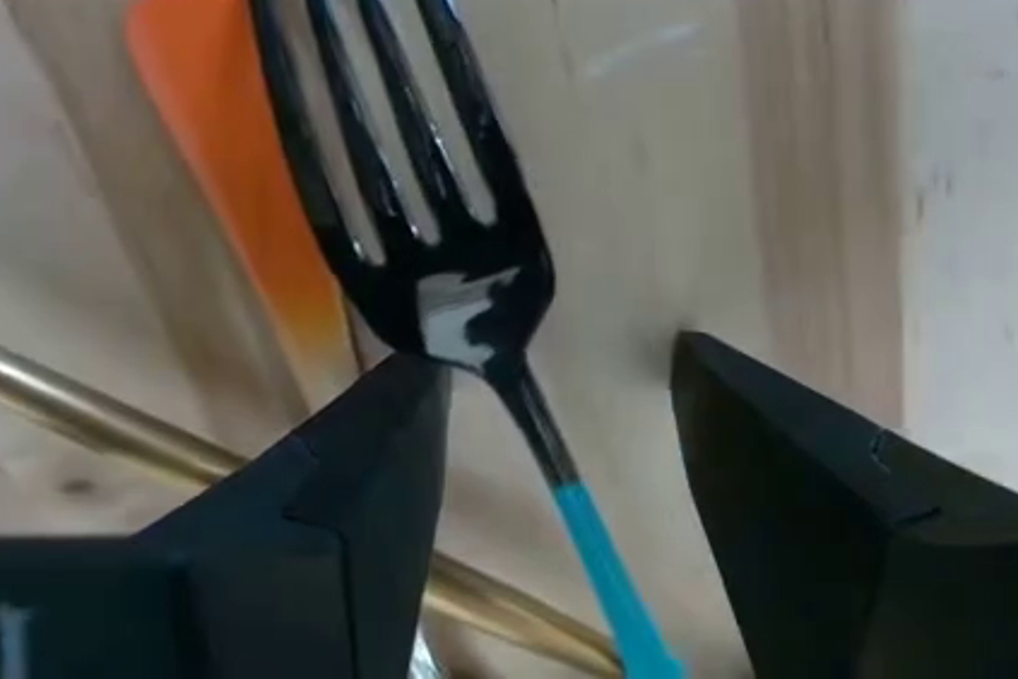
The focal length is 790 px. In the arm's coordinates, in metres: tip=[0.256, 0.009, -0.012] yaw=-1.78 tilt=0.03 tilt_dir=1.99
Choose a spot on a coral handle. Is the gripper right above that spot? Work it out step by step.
Coral handle: pixel (241, 150)
Where the gripper would land: (579, 371)
Offset right in the image ≈ -0.042 m
Offset up in the image ≈ 0.032 m
Image right, in the arm's axes = (cos(yaw), sin(yaw)) = (cos(-1.78), sin(-1.78)) = (-0.208, -0.978)
Image up, in the arm's axes = (-sin(yaw), cos(yaw)) = (0.978, -0.208)
Move = offset right × image right + offset up × image up = -0.042 × (-0.208, -0.978) + 0.032 × (0.978, -0.208) = (0.040, 0.034) m
New position = tip + move = (0.256, 0.009) + (0.040, 0.034) = (0.296, 0.043) m
Distance to move = √(0.040² + 0.034²) = 0.052 m
Lined up (within 0.02 m)? 0.052 ≥ 0.02, so no
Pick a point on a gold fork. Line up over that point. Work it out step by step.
Gold fork: pixel (3, 379)
Where the gripper would land: (579, 371)
Offset right in the image ≈ -0.079 m
Offset up in the image ≈ 0.001 m
Image right, in the arm's axes = (cos(yaw), sin(yaw)) = (cos(-1.78), sin(-1.78)) = (-0.208, -0.978)
Image up, in the arm's axes = (-sin(yaw), cos(yaw)) = (0.978, -0.208)
Move = offset right × image right + offset up × image up = -0.079 × (-0.208, -0.978) + 0.001 × (0.978, -0.208) = (0.017, 0.077) m
New position = tip + move = (0.256, 0.009) + (0.017, 0.077) = (0.273, 0.086) m
Distance to move = √(0.017² + 0.077²) = 0.079 m
Already lined up (within 0.02 m)? 0.079 ≥ 0.02, so no
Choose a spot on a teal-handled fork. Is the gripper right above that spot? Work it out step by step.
Teal-handled fork: pixel (509, 275)
Where the gripper would land: (579, 371)
Offset right in the image ≈ -0.010 m
Offset up in the image ≈ 0.018 m
Image right, in the arm's axes = (cos(yaw), sin(yaw)) = (cos(-1.78), sin(-1.78)) = (-0.208, -0.978)
Image up, in the arm's axes = (-sin(yaw), cos(yaw)) = (0.978, -0.208)
Move = offset right × image right + offset up × image up = -0.010 × (-0.208, -0.978) + 0.018 × (0.978, -0.208) = (0.020, 0.006) m
New position = tip + move = (0.256, 0.009) + (0.020, 0.006) = (0.276, 0.015) m
Distance to move = √(0.020² + 0.006²) = 0.021 m
Lined up (within 0.02 m)? 0.021 ≥ 0.02, so no
